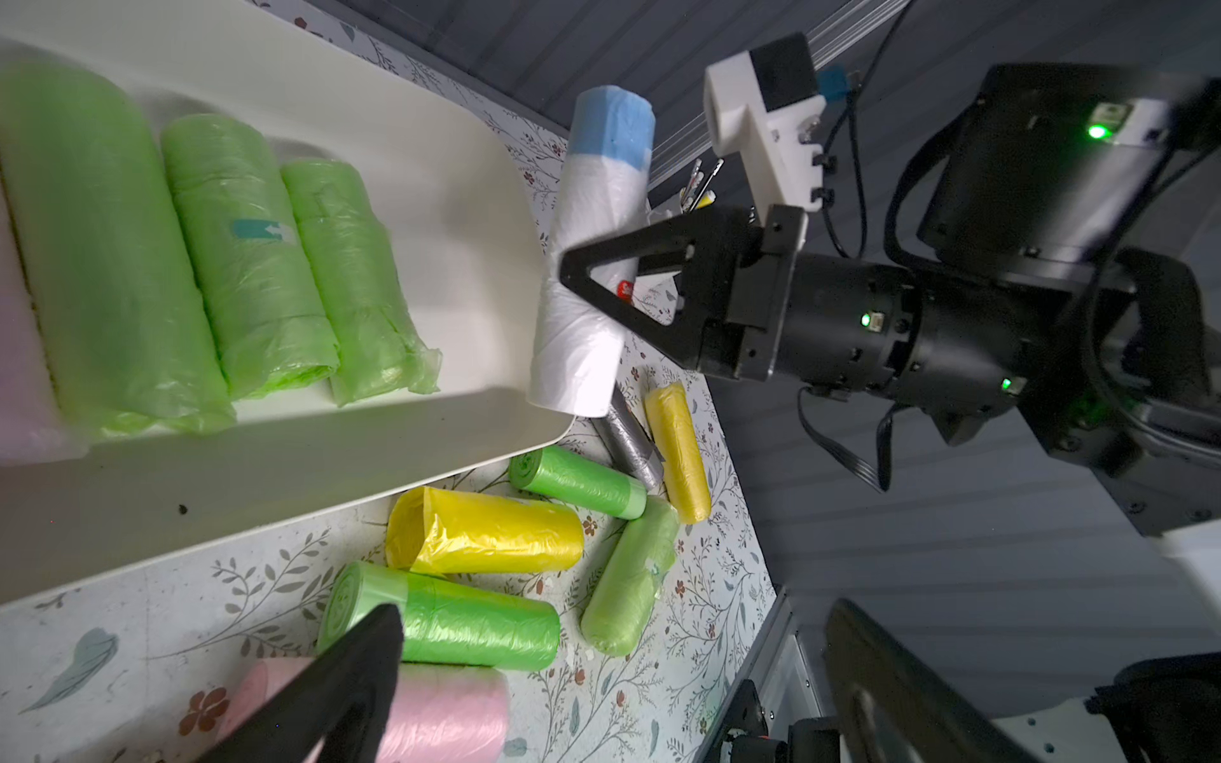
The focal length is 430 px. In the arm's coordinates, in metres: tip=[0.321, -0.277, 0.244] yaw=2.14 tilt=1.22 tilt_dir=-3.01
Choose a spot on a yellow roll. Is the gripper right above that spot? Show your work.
Yellow roll: at (451, 531)
Where the gripper would land: (279, 643)
Error right in the picture ≈ 0.057 m
Error up in the picture ≈ 0.056 m
Picture right, in the arm's axes = (cos(yaw), sin(yaw)) = (cos(2.14), sin(2.14)) = (-0.539, 0.842)
Picture up, in the arm's axes = (-sin(yaw), cos(yaw)) = (-0.842, -0.539)
Move = error right × picture right + error up × picture up = 0.057 × (-0.539, 0.842) + 0.056 × (-0.842, -0.539) = (-0.078, 0.018) m
New position = tip + move = (0.321, -0.277) + (-0.078, 0.018) = (0.243, -0.259) m
Length of the move = √((-0.078)² + 0.018²) = 0.080 m
Lined up (within 0.02 m)? 0.080 ≥ 0.02, so no
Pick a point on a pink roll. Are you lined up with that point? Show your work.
Pink roll: at (447, 724)
Where the gripper would land: (279, 643)
Error right in the picture ≈ 0.076 m
Error up in the picture ≈ -0.033 m
Picture right, in the arm's axes = (cos(yaw), sin(yaw)) = (cos(2.14), sin(2.14)) = (-0.539, 0.842)
Picture up, in the arm's axes = (-sin(yaw), cos(yaw)) = (-0.842, -0.539)
Move = error right × picture right + error up × picture up = 0.076 × (-0.539, 0.842) + (-0.033) × (-0.842, -0.539) = (-0.013, 0.082) m
New position = tip + move = (0.321, -0.277) + (-0.013, 0.082) = (0.308, -0.195) m
Length of the move = √((-0.013)² + 0.082²) = 0.083 m
Lined up (within 0.02 m)? 0.083 ≥ 0.02, so no
